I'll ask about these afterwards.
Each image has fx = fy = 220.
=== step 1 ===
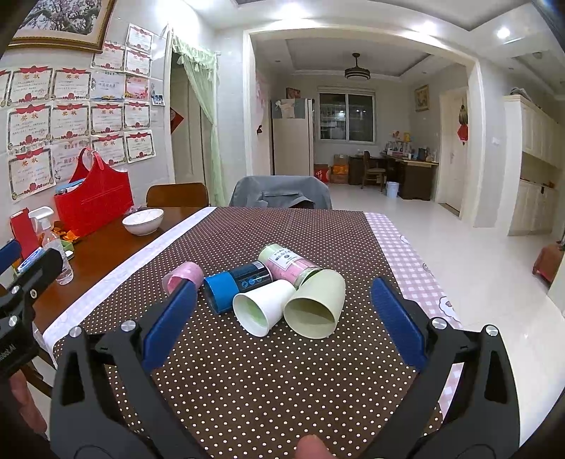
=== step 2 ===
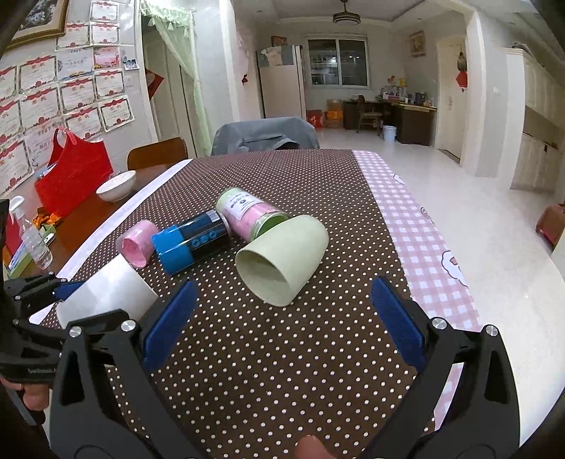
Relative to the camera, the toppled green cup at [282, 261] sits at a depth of 0.208 meters.
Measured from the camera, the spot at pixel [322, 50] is 3.671 meters away.
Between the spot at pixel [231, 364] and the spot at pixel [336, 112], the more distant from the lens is the spot at pixel [336, 112].
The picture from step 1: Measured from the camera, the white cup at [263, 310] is 0.281 meters away.
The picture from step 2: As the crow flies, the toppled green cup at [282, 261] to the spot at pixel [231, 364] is 0.123 meters.
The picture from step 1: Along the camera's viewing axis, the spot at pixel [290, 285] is 0.343 meters out.
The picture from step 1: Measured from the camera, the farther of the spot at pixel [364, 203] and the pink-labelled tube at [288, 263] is the spot at pixel [364, 203].
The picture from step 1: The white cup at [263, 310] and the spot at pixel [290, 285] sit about 0.075 meters from each other.
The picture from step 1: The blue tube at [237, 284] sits 0.336 meters from the camera.
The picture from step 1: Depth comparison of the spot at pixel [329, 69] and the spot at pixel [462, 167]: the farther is the spot at pixel [329, 69].
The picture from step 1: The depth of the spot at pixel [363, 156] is 4.173 meters.
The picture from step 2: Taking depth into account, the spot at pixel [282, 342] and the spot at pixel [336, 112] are 4.790 meters apart.
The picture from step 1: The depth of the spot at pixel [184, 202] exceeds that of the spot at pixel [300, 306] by 0.748 meters.
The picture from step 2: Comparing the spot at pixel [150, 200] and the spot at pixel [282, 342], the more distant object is the spot at pixel [150, 200].
